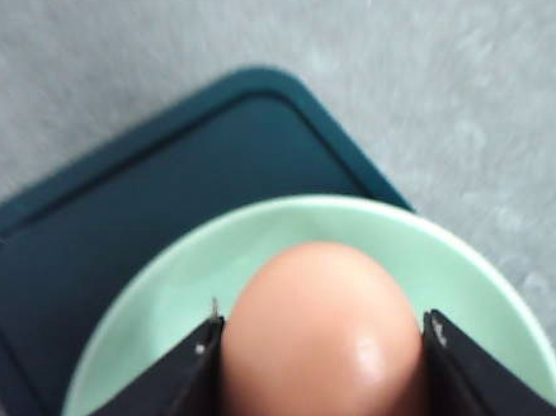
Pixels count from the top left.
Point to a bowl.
[476, 291]

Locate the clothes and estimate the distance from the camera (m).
Not found.

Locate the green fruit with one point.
No green fruit visible.

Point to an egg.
[324, 368]

